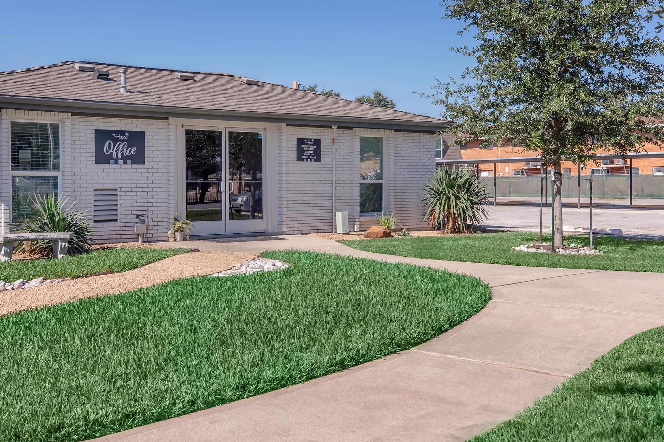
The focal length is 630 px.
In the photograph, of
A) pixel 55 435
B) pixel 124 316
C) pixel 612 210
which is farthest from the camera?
pixel 612 210

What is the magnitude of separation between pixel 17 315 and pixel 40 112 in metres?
7.26

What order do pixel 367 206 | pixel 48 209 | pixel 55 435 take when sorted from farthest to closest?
pixel 367 206 → pixel 48 209 → pixel 55 435

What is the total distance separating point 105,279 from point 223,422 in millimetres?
5599

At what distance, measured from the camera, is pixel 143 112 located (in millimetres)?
13424

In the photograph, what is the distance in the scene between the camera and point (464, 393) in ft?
14.0

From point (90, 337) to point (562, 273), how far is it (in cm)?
679

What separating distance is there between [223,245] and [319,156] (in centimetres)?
399

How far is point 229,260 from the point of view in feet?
34.7

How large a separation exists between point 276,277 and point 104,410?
4943 millimetres

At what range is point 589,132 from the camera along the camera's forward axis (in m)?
11.7

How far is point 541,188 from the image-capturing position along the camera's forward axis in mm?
13442

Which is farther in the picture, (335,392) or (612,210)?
(612,210)

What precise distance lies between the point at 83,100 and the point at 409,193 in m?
8.81

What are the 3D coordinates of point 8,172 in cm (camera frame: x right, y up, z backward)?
(-641, 96, -1237)

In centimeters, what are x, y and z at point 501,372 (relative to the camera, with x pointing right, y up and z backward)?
(127, -114, -474)

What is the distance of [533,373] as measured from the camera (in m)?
4.70

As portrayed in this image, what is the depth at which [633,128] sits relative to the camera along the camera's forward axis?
439 inches

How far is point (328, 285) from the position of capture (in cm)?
810

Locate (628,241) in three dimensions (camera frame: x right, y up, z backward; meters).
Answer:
(6.60, -0.46, -13.98)

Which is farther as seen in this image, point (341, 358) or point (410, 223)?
point (410, 223)

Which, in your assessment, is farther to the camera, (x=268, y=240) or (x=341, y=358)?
(x=268, y=240)

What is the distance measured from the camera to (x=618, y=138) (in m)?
11.2
